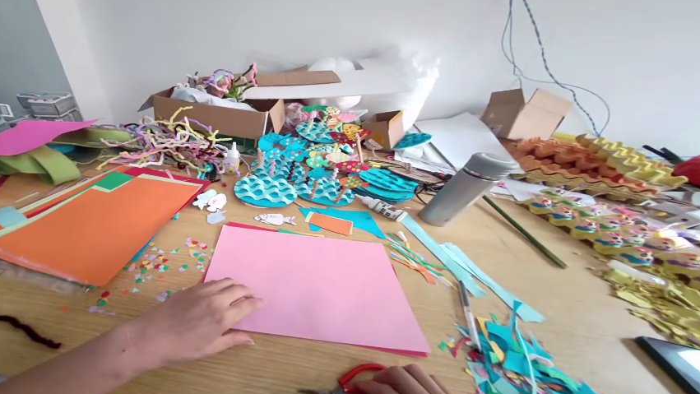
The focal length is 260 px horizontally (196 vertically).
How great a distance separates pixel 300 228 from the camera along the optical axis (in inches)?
19.87

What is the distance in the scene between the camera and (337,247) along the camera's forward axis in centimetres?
48.9

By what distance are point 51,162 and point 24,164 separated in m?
0.043

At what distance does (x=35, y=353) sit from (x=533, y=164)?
4.096 feet

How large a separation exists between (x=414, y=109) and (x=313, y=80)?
42.8cm

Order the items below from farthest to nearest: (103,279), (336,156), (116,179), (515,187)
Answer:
(515,187), (336,156), (116,179), (103,279)

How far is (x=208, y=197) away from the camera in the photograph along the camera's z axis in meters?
0.477

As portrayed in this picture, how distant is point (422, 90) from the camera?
1041 mm

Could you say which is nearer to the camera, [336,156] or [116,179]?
[116,179]

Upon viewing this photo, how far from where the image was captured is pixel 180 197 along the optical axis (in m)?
0.446

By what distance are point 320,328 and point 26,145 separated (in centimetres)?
64.4

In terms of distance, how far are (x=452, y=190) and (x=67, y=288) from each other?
0.680m

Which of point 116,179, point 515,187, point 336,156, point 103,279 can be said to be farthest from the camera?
point 515,187

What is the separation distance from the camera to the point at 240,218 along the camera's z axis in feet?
1.543

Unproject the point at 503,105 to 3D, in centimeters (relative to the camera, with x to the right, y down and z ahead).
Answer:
(52.4, -45.2, 119.0)

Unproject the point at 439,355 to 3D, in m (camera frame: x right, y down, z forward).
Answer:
(0.097, 0.255, 0.387)

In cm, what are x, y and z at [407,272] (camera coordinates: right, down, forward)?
(8.5, 16.4, 49.9)

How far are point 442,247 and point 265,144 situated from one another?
1.532 ft

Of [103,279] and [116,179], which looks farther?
[116,179]

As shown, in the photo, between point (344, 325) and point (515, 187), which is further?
point (515, 187)

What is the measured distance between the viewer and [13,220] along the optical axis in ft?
0.893

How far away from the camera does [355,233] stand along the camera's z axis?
0.543 m

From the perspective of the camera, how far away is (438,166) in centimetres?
94.3
